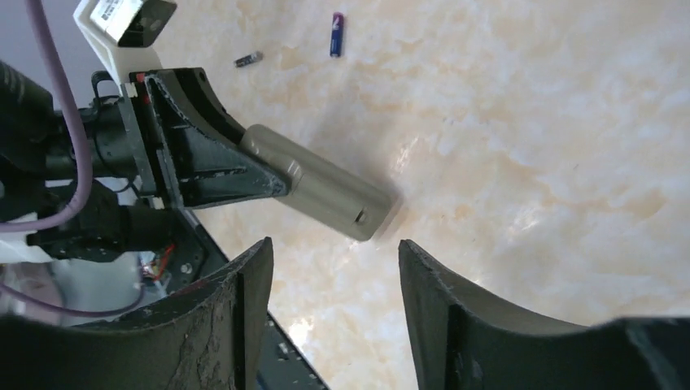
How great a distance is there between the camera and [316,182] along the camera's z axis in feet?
0.900

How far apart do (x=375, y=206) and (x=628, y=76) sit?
0.623 feet

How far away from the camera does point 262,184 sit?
272 millimetres

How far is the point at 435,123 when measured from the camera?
0.294 meters

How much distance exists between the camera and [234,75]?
45.3 centimetres

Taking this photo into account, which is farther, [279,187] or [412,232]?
[412,232]

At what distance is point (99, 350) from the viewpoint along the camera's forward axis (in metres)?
0.045

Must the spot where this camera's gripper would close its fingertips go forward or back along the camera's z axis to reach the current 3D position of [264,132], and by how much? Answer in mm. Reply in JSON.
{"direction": "forward", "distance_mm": 124}

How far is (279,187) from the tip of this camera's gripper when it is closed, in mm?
134

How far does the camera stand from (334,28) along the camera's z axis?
0.353 m

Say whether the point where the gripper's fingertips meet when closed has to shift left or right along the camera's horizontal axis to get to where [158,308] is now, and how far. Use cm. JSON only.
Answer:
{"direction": "left", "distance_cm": 3.8}

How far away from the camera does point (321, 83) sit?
369mm

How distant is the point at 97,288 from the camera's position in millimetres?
619

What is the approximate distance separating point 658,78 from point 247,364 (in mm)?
277

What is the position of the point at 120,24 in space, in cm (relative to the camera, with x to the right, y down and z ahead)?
(-14.5, -11.1, 22.4)

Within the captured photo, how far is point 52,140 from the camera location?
0.821 feet

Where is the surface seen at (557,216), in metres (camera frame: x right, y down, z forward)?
(0.145, 0.013, 0.239)

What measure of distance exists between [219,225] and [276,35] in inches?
9.59

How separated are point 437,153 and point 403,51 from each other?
10.2 cm

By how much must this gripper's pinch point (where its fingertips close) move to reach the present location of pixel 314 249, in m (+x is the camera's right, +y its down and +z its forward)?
(-0.027, 0.032, 0.208)

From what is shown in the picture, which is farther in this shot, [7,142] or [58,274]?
[58,274]

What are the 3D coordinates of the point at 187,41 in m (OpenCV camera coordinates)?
(-0.238, -0.235, 0.527)

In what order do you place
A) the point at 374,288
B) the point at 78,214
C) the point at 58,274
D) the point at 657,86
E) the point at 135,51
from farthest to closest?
the point at 58,274, the point at 78,214, the point at 374,288, the point at 135,51, the point at 657,86

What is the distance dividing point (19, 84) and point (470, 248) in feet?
1.074

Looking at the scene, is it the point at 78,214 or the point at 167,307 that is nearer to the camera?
the point at 167,307

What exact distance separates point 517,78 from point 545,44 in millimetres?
29

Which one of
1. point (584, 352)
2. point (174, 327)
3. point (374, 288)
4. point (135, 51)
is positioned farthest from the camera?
point (374, 288)
